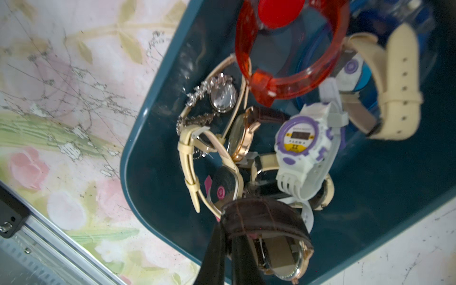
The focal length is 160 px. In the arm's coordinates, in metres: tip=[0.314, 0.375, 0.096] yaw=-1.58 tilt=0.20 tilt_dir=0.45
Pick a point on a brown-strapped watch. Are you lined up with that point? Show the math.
Brown-strapped watch: at (263, 217)
Where the gripper would land: (230, 196)
Gap right in the image ≈ 0.020 m
Gap up in the image ≈ 0.013 m (measured parallel to the ground, though from here the point appears below the landing spot)
Image right, in the arm's axes = (cos(yaw), sin(yaw)) = (cos(-1.58), sin(-1.58)) = (-0.009, -1.000)
Image up, in the arm's axes = (-sin(yaw), cos(yaw)) = (1.000, -0.009)
Move = gap right × image right + gap up × image up = 0.020 × (-0.009, -1.000) + 0.013 × (1.000, -0.009) = (0.013, -0.020) m
New position = tip + move = (0.314, 0.375) + (0.013, -0.020) = (0.327, 0.355) m
Distance to move = √(0.013² + (-0.020)²) = 0.024 m
Lined up (within 0.02 m)? 0.024 ≥ 0.02, so no
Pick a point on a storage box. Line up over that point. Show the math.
Storage box: at (152, 148)
Where the gripper would land: (230, 196)
Gap right in the image ≈ -0.063 m
Gap up in the image ≈ 0.033 m
Image right, in the arm's axes = (cos(yaw), sin(yaw)) = (cos(-1.58), sin(-1.58)) = (-0.009, -1.000)
Image up, in the arm's axes = (-sin(yaw), cos(yaw)) = (1.000, -0.009)
Move = gap right × image right + gap up × image up = -0.063 × (-0.009, -1.000) + 0.033 × (1.000, -0.009) = (0.034, 0.063) m
New position = tip + move = (0.314, 0.375) + (0.034, 0.063) = (0.348, 0.438) m
Distance to move = √(0.034² + 0.063²) = 0.072 m
Already lined up (within 0.02 m)? 0.072 ≥ 0.02, so no
